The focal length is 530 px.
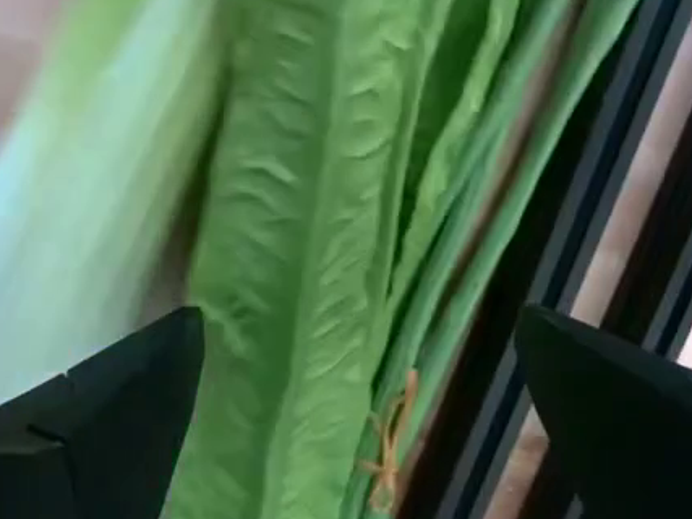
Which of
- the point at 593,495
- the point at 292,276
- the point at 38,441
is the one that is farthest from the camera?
the point at 292,276

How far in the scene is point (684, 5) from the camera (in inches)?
7.17

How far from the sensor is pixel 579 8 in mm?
176

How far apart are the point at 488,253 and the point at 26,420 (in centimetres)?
15.0

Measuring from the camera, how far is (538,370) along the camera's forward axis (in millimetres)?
101

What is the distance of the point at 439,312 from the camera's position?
0.182 m

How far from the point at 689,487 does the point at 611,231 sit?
0.502 ft

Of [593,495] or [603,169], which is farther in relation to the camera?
[603,169]

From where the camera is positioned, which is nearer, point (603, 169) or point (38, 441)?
point (38, 441)

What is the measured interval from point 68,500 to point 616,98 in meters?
0.193

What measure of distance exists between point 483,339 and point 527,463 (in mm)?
60

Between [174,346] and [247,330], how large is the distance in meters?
0.044

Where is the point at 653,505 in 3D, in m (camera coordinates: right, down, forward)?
(0.042, 0.033, 0.073)

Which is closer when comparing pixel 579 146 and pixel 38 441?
pixel 38 441

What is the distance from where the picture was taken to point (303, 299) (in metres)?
0.129

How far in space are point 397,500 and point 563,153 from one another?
141mm

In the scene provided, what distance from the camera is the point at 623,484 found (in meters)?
0.079

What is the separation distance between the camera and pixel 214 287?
12.9 cm

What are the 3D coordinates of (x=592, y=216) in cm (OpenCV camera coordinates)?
(8.7, -1.5, 19.0)

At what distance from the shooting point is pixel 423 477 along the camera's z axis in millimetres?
203

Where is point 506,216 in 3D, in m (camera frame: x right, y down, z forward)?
(0.054, -0.015, 0.181)

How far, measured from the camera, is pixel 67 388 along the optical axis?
2.68 inches

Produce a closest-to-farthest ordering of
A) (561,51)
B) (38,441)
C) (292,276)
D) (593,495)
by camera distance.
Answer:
(38,441)
(593,495)
(292,276)
(561,51)
